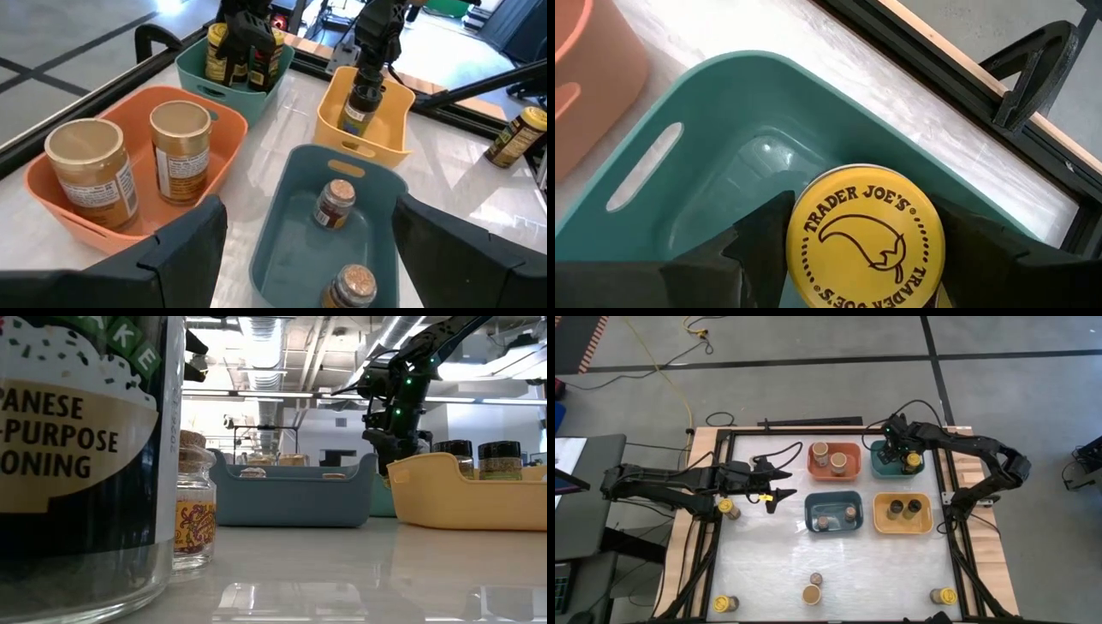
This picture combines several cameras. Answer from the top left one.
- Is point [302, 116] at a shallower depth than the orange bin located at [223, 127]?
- nope
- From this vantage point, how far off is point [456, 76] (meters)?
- approximately 2.774 meters
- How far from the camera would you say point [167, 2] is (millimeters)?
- approximately 2937 millimeters
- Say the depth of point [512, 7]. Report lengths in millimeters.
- approximately 3315 millimeters
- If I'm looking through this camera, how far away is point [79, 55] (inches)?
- approximately 79.9 inches
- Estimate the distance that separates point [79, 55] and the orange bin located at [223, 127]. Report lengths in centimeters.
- approximately 212.7 centimeters
